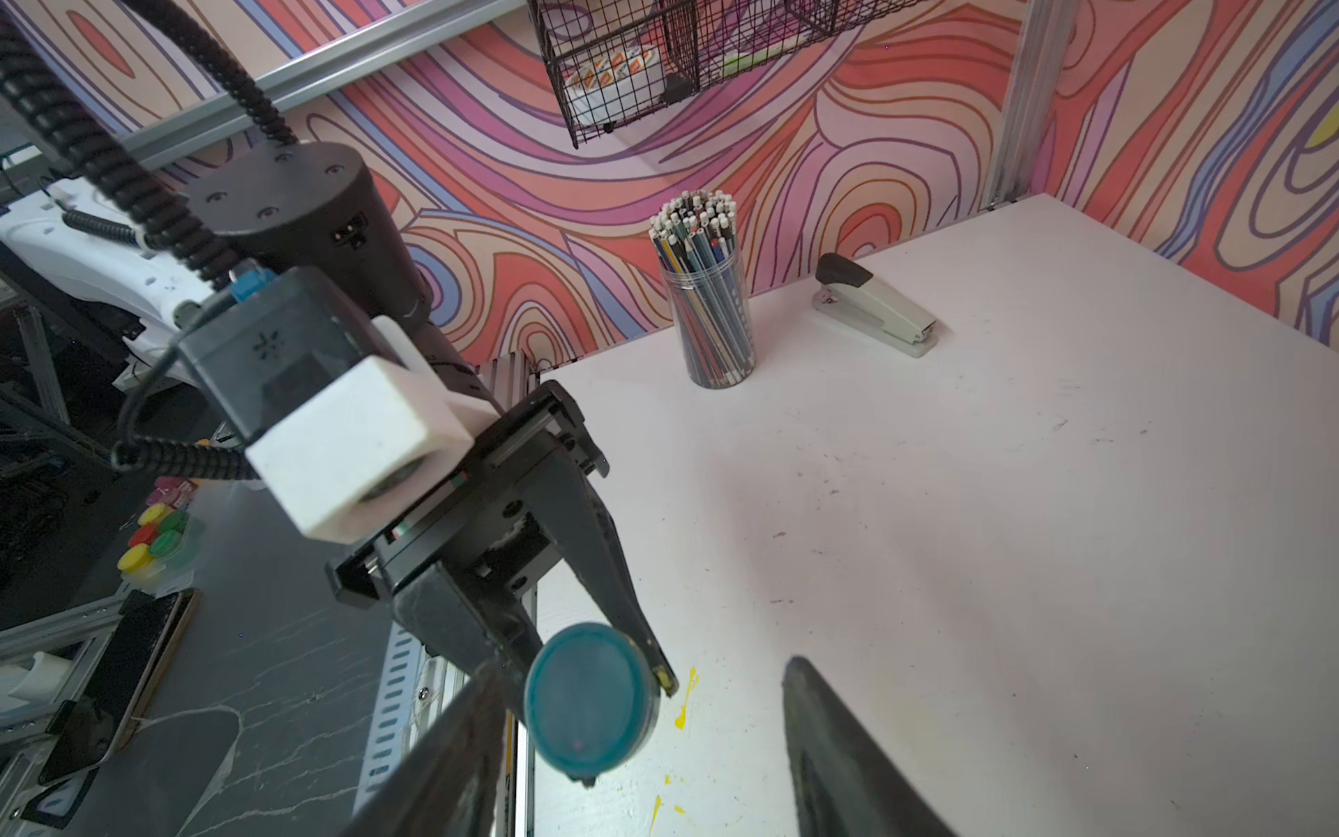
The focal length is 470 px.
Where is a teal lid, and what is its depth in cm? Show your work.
Pixel: (593, 692)
Opposite edges: (529, 730), (648, 666)
Apparent size = √((648 − 529)² + (730 − 666)²) = 135 px
Actual size ≈ 3.4 cm
Depth = focal length × actual size / apparent size = 470 × 3.4 / 135 = 11.8 cm
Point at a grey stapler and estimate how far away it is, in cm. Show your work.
Pixel: (862, 303)
Opposite edges: (816, 276), (936, 338)
Apparent size = √((936 − 816)² + (338 − 276)²) = 135 px
Actual size ≈ 14.5 cm
Depth = focal length × actual size / apparent size = 470 × 14.5 / 135 = 50.5 cm
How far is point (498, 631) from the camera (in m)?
0.15
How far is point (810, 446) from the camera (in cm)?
46.5
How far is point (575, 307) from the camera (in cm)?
70.1
